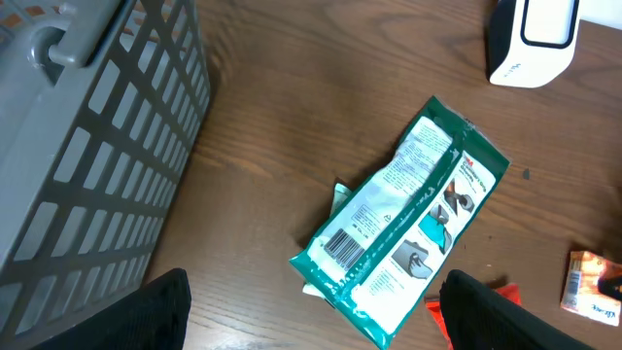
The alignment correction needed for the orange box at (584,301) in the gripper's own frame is 0.328 m to the right and 0.231 m down.
